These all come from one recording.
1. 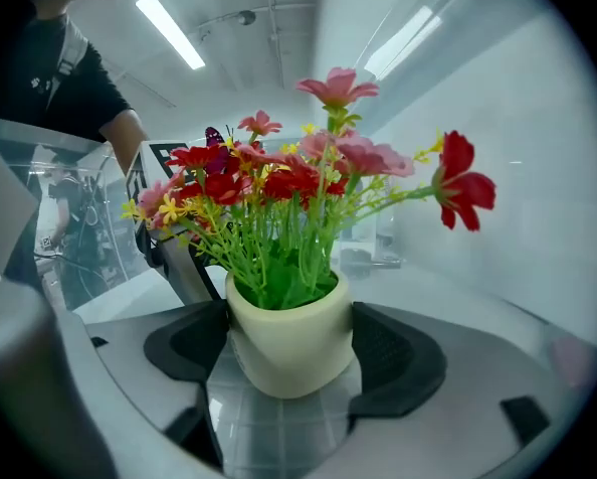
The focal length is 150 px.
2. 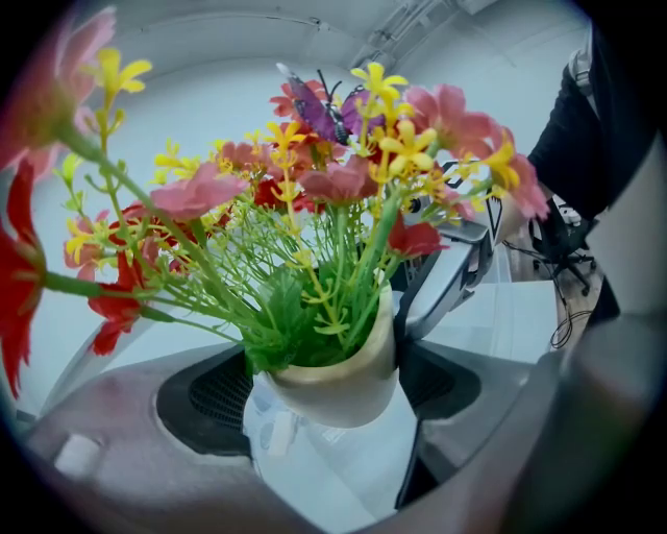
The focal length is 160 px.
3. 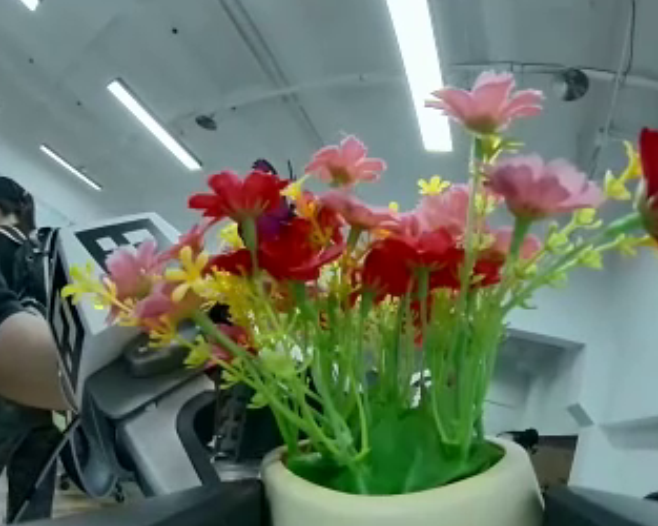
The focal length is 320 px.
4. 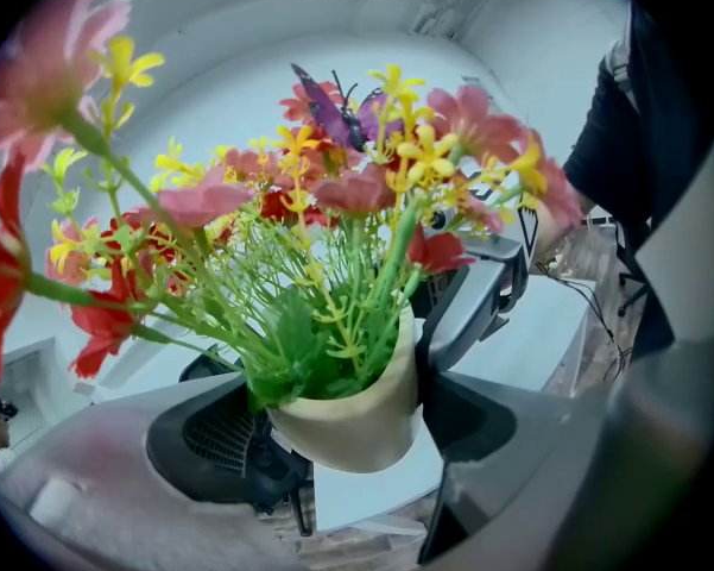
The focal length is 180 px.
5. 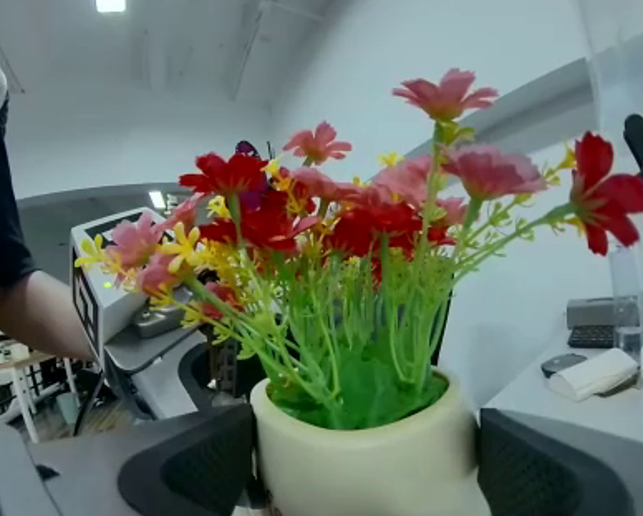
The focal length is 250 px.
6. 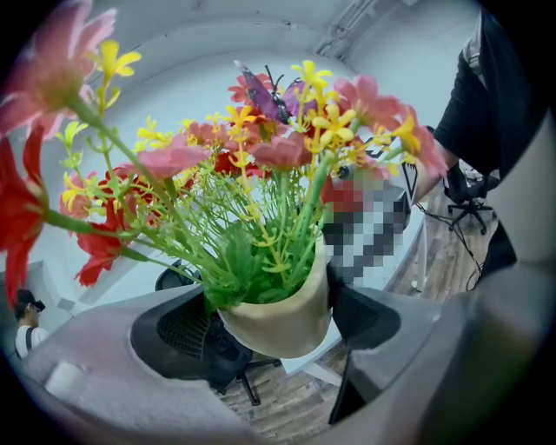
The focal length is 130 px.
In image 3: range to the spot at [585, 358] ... 194.2 centimeters
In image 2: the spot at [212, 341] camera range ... 67.4 centimeters
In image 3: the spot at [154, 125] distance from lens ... 290.0 centimeters
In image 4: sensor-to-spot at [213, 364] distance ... 62.1 centimeters
